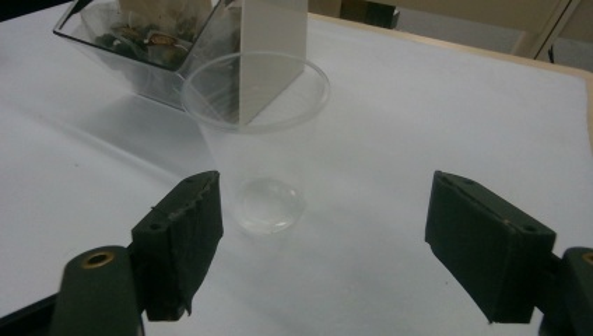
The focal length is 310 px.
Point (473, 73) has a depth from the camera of 35 cm.
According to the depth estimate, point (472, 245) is 8 cm from the camera.
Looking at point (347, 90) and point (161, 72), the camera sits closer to point (161, 72).
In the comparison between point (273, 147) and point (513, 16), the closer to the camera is point (273, 147).
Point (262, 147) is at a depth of 13 cm.
